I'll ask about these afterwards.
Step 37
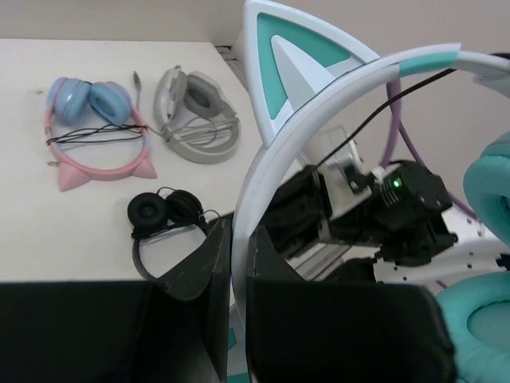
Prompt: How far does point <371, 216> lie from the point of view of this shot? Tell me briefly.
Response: Point <371, 216> is at a depth of 33 cm.

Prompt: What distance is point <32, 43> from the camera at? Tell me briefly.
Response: The range from the camera to point <32, 43> is 64 cm.

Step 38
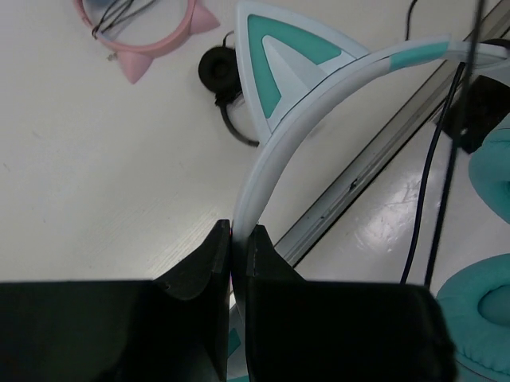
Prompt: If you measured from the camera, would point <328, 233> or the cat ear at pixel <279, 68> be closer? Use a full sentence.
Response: When point <328, 233> and the cat ear at pixel <279, 68> are compared by distance to the camera, the closer is the cat ear at pixel <279, 68>.

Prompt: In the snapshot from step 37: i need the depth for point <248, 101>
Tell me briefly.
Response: Point <248, 101> has a depth from the camera of 90 cm.

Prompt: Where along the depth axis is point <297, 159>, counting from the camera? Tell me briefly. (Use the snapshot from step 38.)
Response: Along the camera's viewing axis, point <297, 159> is 48 cm out.

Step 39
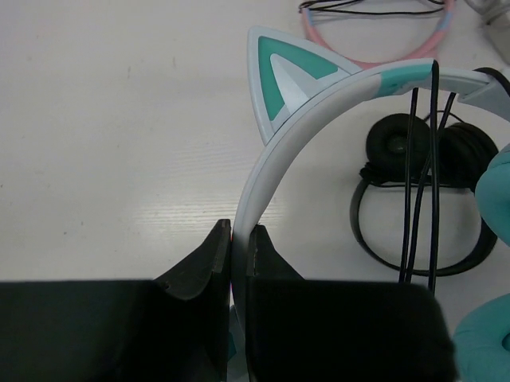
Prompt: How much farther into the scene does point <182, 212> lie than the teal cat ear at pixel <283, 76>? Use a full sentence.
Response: The additional distance from the camera to point <182, 212>, beyond the teal cat ear at pixel <283, 76>, is 25 cm.

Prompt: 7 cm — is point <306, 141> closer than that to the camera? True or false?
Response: false

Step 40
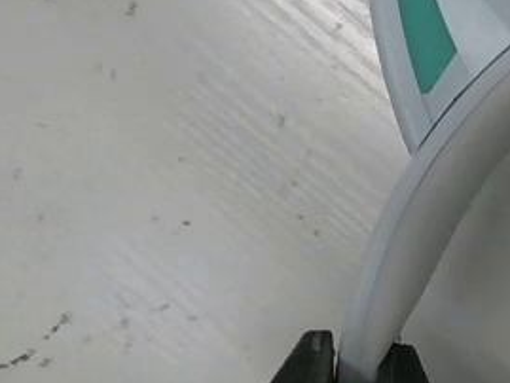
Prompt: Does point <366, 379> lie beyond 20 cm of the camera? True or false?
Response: false

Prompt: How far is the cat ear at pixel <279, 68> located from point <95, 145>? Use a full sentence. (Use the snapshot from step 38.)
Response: The estimated distance from point <95, 145> to the cat ear at pixel <279, 68> is 43 cm.

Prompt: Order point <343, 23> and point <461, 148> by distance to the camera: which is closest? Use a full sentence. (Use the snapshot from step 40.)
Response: Out of point <343, 23> and point <461, 148>, closest to the camera is point <461, 148>.

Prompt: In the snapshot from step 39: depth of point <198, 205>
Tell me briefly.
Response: In camera coordinates, point <198, 205> has a depth of 39 cm.

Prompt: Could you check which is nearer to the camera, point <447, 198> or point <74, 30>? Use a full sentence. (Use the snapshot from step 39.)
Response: Looking at point <447, 198> and point <74, 30>, the camera sits closer to point <447, 198>.

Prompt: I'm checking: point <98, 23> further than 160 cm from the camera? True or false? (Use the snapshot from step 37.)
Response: false

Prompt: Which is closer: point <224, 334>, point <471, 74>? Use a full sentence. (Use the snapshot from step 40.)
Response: Checking point <224, 334> against point <471, 74>, the one with less depth is point <471, 74>.

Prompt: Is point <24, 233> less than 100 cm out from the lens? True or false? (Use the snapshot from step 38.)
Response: true

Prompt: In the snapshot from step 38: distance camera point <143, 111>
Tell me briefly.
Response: Measured from the camera, point <143, 111> is 48 cm away.

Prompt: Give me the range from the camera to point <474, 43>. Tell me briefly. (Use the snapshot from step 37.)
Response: The distance between the lens and point <474, 43> is 59 cm.

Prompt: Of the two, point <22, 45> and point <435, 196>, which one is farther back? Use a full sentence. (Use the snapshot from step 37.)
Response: Checking point <22, 45> against point <435, 196>, the farther from the camera turns out to be point <22, 45>.

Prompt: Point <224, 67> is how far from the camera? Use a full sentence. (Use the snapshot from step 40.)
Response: Relative to the camera, point <224, 67> sits at a depth of 21 cm.

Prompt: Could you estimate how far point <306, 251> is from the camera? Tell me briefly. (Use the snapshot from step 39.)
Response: The z-distance from the camera to point <306, 251> is 37 cm.

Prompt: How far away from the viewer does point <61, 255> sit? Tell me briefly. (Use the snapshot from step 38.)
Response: Point <61, 255> appears at a camera distance of 45 cm.

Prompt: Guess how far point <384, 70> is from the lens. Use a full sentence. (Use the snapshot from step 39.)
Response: From where the picture was taken, point <384, 70> is about 13 cm away.

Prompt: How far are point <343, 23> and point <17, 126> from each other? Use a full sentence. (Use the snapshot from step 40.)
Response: The actual distance between point <343, 23> and point <17, 126> is close to 10 cm.

